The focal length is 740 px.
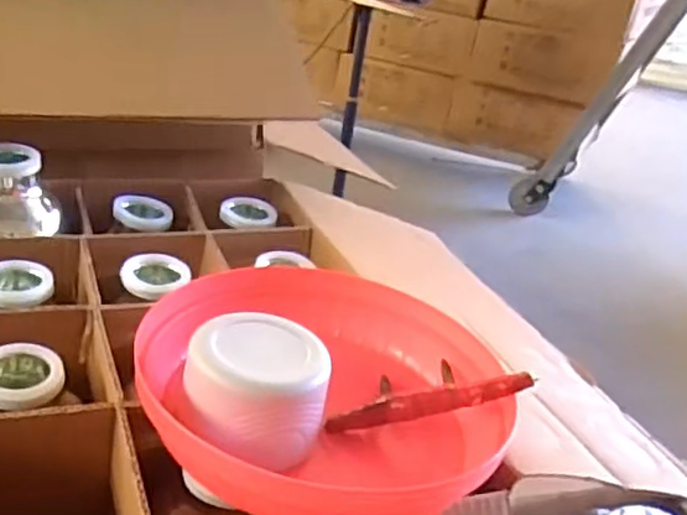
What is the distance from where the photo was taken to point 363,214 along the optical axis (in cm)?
84.9

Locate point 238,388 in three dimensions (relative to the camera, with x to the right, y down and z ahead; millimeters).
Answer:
(-58, 72, 399)

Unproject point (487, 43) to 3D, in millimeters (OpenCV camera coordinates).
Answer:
(496, -749, 2702)

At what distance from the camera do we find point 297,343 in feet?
1.440

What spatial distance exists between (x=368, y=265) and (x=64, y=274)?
317 millimetres

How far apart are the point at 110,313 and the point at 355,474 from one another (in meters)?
0.223

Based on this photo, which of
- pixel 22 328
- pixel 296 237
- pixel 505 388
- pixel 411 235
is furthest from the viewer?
pixel 411 235

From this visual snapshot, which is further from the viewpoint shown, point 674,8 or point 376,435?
point 674,8

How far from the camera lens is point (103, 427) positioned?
45.2cm

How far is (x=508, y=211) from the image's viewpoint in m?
2.774

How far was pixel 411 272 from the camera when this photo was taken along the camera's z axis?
2.626ft

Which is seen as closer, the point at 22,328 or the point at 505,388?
the point at 505,388

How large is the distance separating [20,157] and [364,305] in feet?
1.107

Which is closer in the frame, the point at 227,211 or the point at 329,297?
the point at 329,297

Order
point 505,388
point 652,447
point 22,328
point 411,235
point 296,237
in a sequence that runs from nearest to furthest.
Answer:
point 505,388 → point 22,328 → point 652,447 → point 296,237 → point 411,235

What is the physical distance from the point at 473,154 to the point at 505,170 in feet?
0.446

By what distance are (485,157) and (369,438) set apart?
2.339 metres

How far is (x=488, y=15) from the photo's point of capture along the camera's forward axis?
2.683m

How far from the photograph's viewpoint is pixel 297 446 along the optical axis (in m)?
0.426

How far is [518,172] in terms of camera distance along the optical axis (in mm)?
2739

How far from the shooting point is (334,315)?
1.819 feet

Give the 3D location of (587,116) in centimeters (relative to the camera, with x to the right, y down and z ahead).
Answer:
(83.2, -48.2, 268.5)

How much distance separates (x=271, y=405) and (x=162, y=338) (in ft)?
0.342
